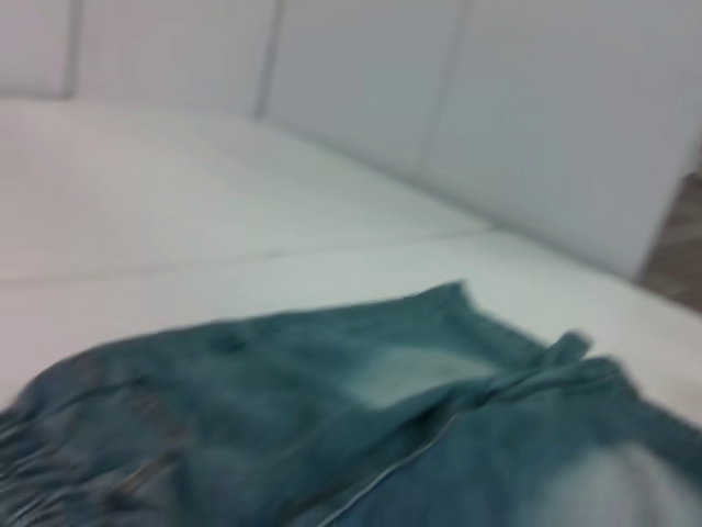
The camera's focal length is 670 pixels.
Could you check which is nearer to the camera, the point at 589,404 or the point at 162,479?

The point at 162,479

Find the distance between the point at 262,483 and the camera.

316 mm

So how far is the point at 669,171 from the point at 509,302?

351 mm

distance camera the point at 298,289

618 mm

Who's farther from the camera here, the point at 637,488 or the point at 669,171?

The point at 669,171

